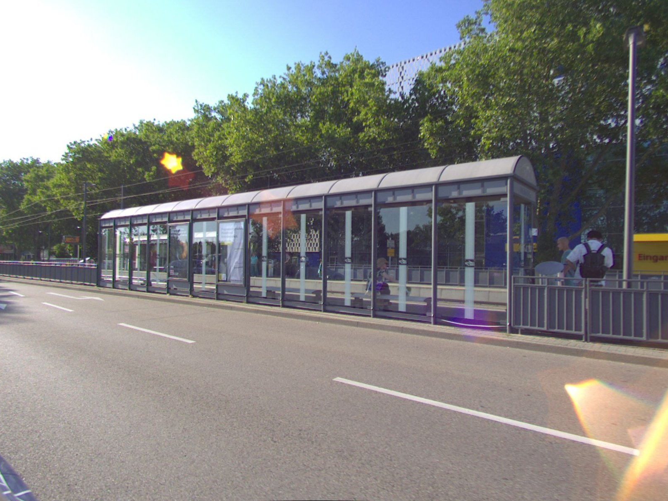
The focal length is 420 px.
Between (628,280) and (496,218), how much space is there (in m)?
52.4

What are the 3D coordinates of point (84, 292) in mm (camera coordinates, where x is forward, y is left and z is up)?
(16476, 10066, -1630)

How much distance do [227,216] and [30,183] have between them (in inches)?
3248

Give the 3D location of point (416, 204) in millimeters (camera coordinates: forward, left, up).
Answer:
(10266, -2009, 1090)

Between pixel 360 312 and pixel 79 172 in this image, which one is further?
pixel 79 172

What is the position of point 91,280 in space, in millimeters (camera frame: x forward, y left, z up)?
(17672, 10521, -1251)

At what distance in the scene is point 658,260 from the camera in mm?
45772

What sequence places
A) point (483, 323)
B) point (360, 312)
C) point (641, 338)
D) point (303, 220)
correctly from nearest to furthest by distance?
point (641, 338) → point (483, 323) → point (360, 312) → point (303, 220)

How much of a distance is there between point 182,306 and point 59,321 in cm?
341

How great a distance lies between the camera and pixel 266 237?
11.1m

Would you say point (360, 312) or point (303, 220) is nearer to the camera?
point (360, 312)

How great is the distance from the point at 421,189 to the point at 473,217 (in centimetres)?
117

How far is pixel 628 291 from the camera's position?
6.21 metres

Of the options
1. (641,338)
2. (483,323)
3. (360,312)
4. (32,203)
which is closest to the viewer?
(641,338)

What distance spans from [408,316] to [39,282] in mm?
21466

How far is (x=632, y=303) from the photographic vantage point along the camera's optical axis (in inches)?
244

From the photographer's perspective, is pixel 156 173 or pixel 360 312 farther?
pixel 156 173

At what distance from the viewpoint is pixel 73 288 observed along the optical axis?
58.6ft

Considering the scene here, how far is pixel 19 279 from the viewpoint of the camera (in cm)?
2434

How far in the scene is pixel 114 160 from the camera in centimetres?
4861

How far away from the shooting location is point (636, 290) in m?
6.14

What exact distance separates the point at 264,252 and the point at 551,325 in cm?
691

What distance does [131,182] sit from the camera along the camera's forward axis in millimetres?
51560
